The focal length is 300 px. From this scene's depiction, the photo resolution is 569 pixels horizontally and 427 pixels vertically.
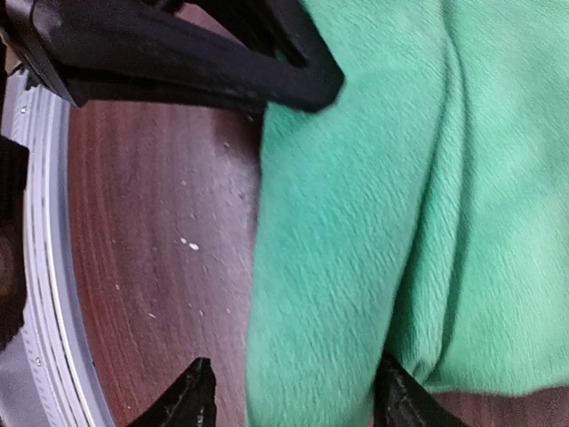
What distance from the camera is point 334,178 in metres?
0.079

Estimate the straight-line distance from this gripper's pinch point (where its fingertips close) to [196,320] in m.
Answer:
0.067

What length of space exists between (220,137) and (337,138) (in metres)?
0.076

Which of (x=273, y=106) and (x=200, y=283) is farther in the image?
(x=200, y=283)

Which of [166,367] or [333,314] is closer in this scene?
[333,314]

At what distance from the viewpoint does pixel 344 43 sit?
0.082 m

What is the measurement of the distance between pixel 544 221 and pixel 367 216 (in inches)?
2.54

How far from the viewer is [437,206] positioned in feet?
0.275

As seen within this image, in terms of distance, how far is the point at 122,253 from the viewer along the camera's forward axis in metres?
0.161

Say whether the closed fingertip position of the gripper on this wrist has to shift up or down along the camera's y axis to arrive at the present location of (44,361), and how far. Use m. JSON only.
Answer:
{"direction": "down", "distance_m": 0.094}

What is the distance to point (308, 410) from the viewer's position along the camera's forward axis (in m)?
0.072

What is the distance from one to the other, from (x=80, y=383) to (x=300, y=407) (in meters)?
0.227

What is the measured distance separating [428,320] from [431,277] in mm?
13

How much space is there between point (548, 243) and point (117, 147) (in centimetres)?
22.3

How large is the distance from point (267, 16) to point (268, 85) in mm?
25

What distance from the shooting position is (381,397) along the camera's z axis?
8.1cm

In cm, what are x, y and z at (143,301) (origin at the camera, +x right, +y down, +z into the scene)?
(-8.3, 5.1, 15.3)

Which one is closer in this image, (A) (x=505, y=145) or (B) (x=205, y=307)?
(A) (x=505, y=145)

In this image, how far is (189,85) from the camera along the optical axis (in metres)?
0.069

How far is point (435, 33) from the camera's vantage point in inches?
3.24

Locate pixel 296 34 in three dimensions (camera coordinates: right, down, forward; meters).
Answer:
(0.002, -0.050, 0.076)

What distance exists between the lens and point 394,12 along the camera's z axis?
8.1 cm

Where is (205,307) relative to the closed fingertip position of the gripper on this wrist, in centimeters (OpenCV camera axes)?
(-4.2, -0.9, 4.4)

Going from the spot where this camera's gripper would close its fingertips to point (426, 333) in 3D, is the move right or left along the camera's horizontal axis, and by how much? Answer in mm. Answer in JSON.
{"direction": "right", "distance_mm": 41}

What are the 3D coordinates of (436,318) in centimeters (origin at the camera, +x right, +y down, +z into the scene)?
(4.5, 3.3, 8.1)
